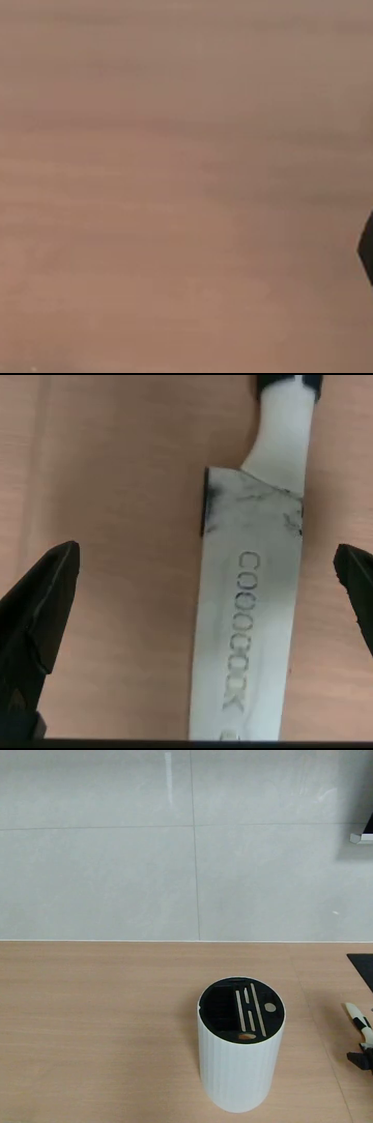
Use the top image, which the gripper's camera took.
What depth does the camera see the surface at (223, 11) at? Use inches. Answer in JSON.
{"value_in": 31.2}
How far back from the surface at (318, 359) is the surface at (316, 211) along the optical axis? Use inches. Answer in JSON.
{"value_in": 4.5}
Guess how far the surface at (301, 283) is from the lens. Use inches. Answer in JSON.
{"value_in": 17.6}
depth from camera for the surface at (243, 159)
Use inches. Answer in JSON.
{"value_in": 21.8}
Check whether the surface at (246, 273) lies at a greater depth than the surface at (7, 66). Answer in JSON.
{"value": false}
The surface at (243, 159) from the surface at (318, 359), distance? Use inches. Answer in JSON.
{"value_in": 7.9}
